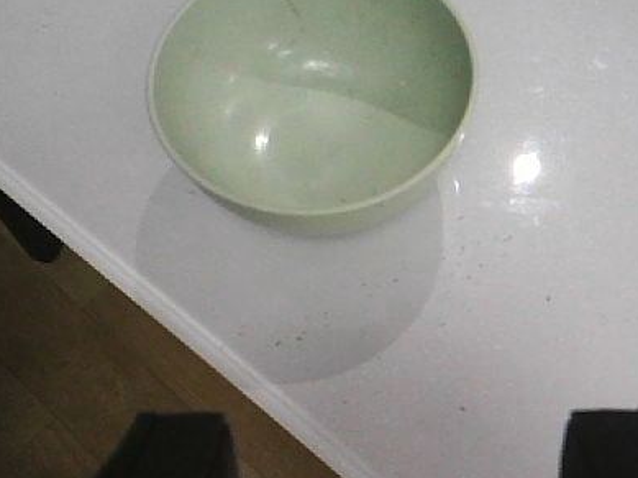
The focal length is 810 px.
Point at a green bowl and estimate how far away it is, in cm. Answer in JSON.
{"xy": [310, 91], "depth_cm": 37.7}
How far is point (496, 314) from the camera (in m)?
0.34
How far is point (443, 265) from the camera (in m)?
0.35
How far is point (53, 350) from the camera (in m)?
1.13
